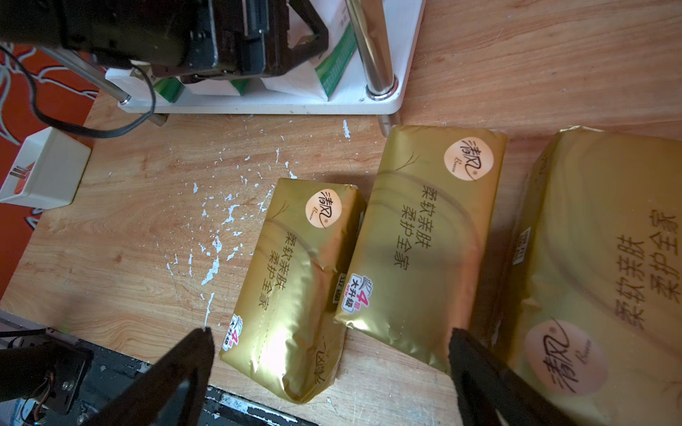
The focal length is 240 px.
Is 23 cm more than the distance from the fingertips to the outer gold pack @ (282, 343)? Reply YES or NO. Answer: YES
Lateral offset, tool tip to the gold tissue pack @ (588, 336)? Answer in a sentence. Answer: I need to move sideways to line up with the gold tissue pack @ (588, 336), and the move is 12.6 cm to the right.
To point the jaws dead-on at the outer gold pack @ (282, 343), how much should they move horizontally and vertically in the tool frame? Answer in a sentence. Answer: The sideways and vertical offset from the gripper's axis to the outer gold pack @ (282, 343) is 3.8 cm to the left and 7.1 cm down.
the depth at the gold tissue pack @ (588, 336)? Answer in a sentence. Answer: The distance from the camera to the gold tissue pack @ (588, 336) comes out to 11.9 cm.
